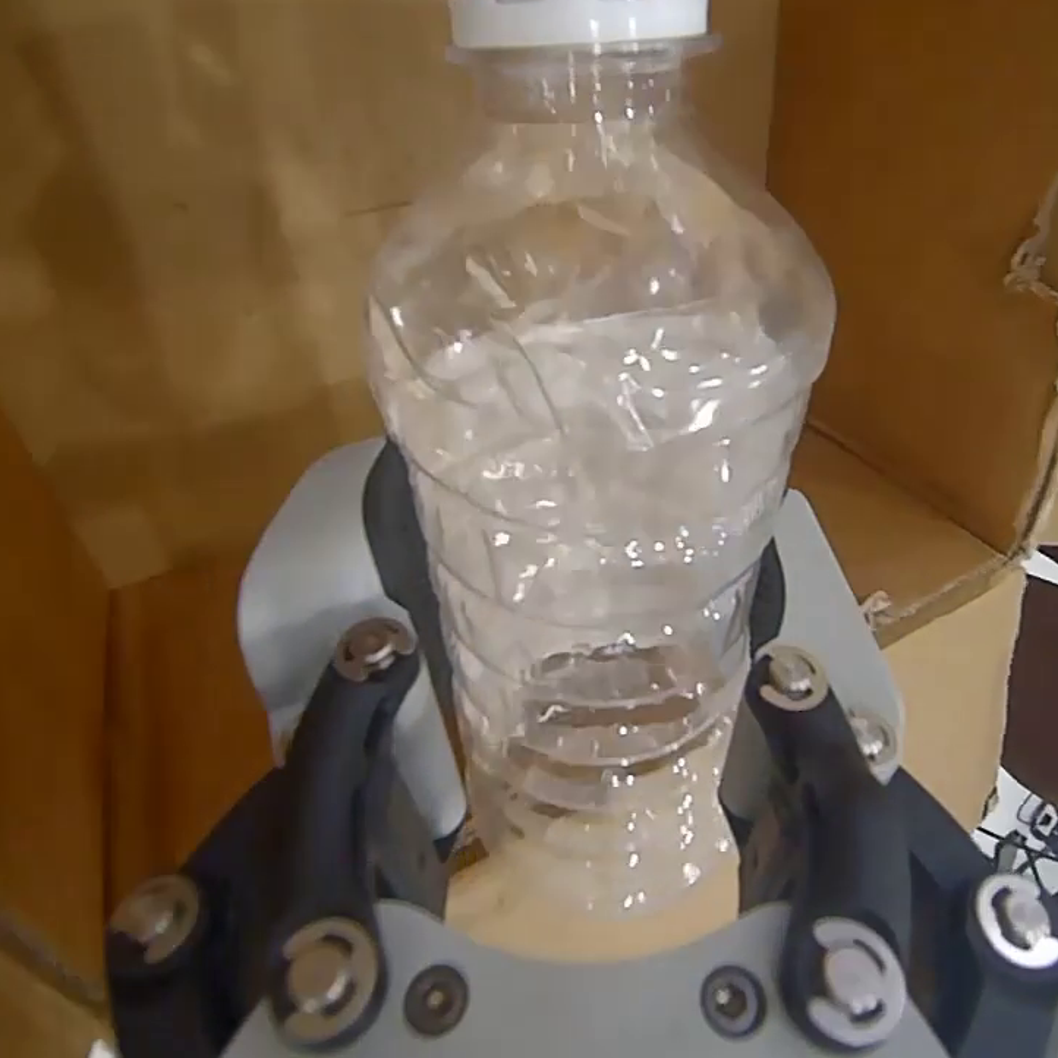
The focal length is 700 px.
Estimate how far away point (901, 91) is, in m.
0.221
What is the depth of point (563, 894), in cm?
15.1
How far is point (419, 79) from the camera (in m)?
0.218
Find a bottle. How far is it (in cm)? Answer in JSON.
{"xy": [601, 330], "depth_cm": 8.2}
